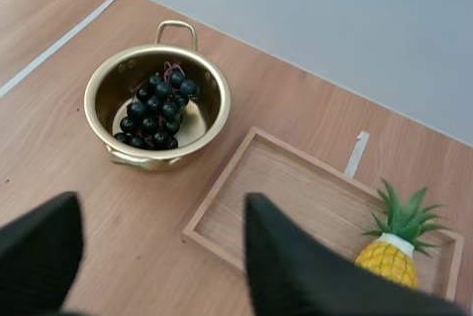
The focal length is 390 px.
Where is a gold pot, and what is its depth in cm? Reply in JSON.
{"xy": [115, 81], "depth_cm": 47.9}
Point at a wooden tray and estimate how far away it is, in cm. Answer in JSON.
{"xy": [328, 203], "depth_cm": 44.3}
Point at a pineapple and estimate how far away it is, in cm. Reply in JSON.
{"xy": [387, 256], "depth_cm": 35.4}
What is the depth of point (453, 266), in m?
0.395
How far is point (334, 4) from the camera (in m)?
0.473
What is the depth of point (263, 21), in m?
0.553
